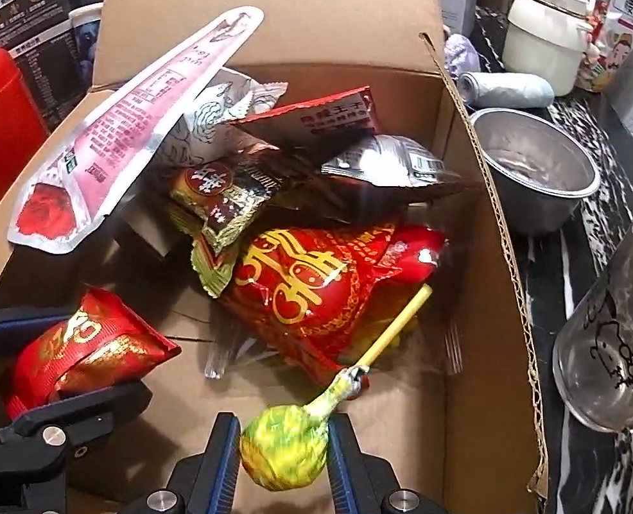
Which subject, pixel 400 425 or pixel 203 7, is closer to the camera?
pixel 400 425

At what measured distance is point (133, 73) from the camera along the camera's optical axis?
22.4 centimetres

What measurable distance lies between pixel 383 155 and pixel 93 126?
133mm

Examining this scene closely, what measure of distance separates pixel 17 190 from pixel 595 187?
332 millimetres

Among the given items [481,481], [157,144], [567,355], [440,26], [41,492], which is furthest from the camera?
[440,26]

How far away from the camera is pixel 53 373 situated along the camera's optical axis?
0.348ft

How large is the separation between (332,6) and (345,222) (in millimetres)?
146

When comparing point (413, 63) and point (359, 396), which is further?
point (413, 63)

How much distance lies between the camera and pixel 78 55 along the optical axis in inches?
9.44

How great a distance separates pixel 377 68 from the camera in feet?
0.71

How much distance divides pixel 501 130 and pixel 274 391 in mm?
243

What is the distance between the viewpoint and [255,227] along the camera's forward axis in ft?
0.57

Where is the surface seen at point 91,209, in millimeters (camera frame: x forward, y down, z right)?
(137, -22, -87)

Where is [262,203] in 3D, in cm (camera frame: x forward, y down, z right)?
(16.1, -2.2, -2.2)

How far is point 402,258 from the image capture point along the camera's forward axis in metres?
0.16

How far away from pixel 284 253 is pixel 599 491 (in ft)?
0.68

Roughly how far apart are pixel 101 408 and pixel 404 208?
0.14m

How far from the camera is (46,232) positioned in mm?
133

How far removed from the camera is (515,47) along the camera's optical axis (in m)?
0.38

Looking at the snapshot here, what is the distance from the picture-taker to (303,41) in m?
0.21

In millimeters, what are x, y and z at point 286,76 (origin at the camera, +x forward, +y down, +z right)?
(224, -111, -16)

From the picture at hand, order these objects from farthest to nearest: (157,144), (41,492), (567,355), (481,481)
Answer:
1. (567,355)
2. (157,144)
3. (481,481)
4. (41,492)
